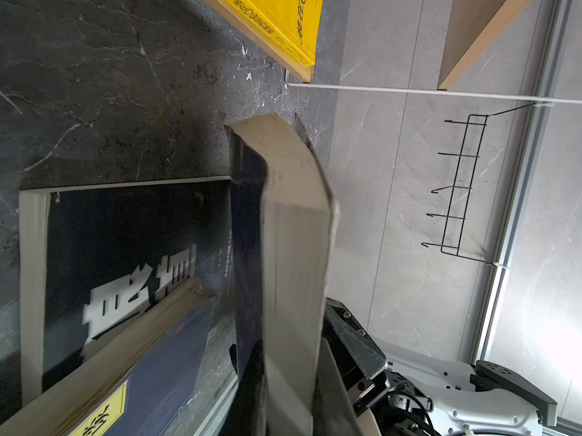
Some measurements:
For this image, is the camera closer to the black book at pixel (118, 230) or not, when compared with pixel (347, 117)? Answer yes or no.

yes

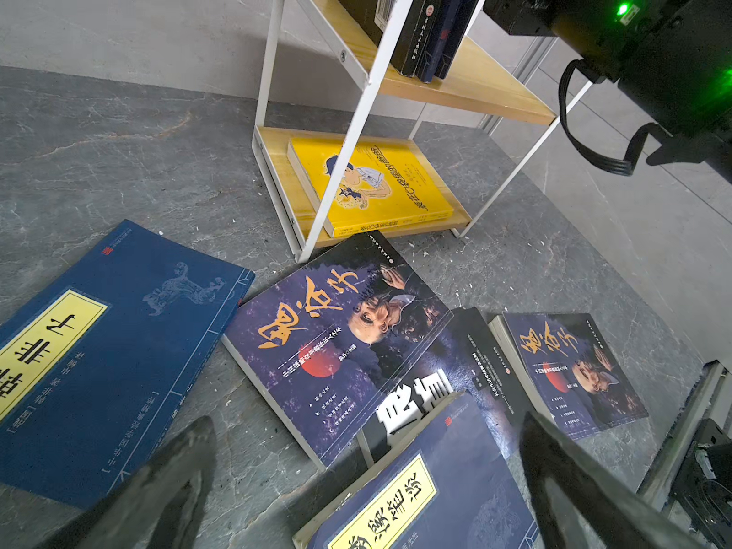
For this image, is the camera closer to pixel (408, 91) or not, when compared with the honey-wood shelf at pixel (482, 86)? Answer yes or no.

yes

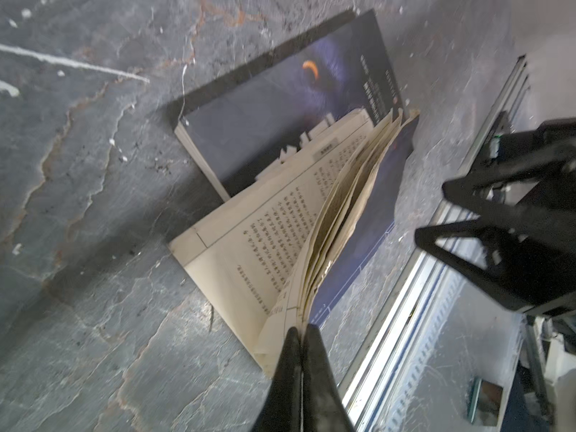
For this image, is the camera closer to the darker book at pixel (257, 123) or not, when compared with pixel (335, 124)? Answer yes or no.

yes

